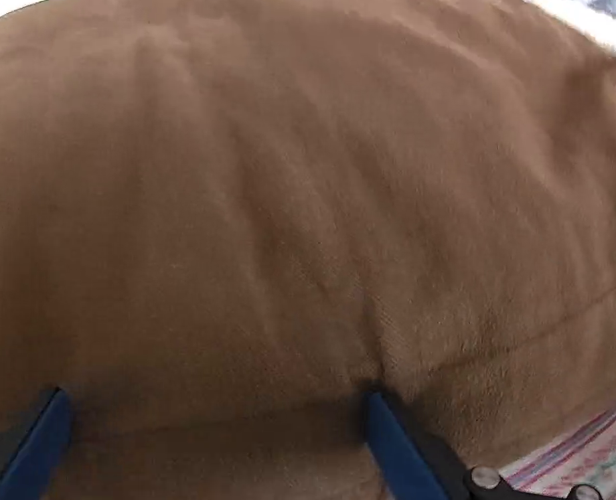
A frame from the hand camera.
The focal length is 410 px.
Work out how far the spot at 432,93 is from the camera's viewpoint. (Unit: cm) Answer in a sentence.
The z-distance from the camera to the spot at 432,93 is 16.4 cm.
Would you say the spot at 244,66 or the spot at 168,198 is farther from the camera? Answer in a sentence.
Of the spot at 244,66 and the spot at 168,198, the one sitting further away is the spot at 244,66.
which of the spot at 61,432 and the spot at 491,414 does the camera see from farther away
Answer in a sentence.
Between the spot at 61,432 and the spot at 491,414, the more distant from the lens is the spot at 491,414.
What's the z-distance of the spot at 10,199 from the camera in cm? Answer in a sentence.
As far as I can tell, the spot at 10,199 is 12.4 cm from the camera.
Estimate, in the real 3D scene, the distance from the spot at 168,198 to the spot at 244,66. (Unit: cm) Answer in a sentence.
distance from the spot at 168,198 to the spot at 244,66 is roughly 7.6 cm
